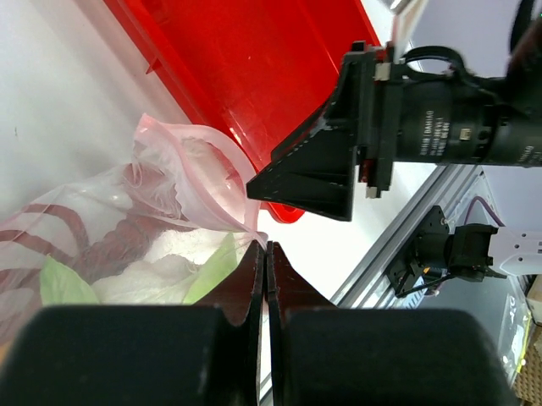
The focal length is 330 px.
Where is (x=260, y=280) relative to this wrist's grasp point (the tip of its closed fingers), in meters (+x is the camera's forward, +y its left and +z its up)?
(-0.050, 0.002, -0.003)

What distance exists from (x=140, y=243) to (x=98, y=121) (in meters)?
0.136

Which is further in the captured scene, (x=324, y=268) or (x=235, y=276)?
(x=324, y=268)

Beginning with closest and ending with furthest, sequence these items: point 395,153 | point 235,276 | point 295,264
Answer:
point 235,276 → point 395,153 → point 295,264

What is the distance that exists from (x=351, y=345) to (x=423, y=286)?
0.650m

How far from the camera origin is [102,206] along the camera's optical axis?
0.303 metres

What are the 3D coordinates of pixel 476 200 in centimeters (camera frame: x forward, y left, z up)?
(74.8, -46.6, 1.4)

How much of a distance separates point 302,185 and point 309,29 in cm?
36.3

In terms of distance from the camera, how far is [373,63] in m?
0.172

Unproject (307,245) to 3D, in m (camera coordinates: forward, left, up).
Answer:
(0.478, -0.051, -0.057)

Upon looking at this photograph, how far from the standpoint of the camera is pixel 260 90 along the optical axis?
0.436 m

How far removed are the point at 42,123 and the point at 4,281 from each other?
0.475 feet

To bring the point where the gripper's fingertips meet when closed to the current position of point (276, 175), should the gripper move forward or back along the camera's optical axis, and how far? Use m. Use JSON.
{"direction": "forward", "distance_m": 0.078}

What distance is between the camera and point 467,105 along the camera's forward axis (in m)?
0.192

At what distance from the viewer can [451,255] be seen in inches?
21.03

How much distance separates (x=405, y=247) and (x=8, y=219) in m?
0.562

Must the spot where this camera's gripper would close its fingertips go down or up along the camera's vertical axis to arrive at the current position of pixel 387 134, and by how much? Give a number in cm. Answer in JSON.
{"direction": "up", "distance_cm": 6.2}

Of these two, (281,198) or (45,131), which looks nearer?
(281,198)

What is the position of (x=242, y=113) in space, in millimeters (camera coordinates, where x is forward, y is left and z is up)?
(421, 38, 118)

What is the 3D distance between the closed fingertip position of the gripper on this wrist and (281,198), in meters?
0.090

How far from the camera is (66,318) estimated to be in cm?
3.3

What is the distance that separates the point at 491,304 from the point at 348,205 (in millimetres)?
774

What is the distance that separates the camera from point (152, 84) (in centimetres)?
36.3

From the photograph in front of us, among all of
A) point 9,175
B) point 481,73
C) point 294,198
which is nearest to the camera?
point 294,198

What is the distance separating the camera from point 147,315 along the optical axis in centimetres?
3.4

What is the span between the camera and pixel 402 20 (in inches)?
7.24

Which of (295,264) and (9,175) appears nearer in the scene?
(9,175)
